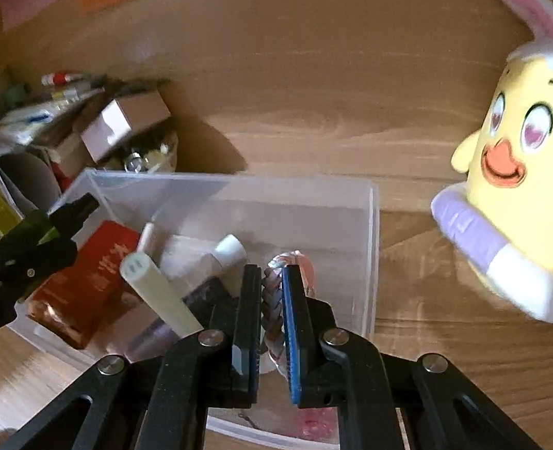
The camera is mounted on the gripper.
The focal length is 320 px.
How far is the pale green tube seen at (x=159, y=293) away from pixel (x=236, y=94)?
roughly 222 millimeters
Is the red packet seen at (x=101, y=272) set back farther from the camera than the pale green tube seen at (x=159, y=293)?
Yes
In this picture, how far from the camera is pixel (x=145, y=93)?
Looks like 292 millimeters.
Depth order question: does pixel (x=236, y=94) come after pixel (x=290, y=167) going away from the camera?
No
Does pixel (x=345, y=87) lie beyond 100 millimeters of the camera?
Yes
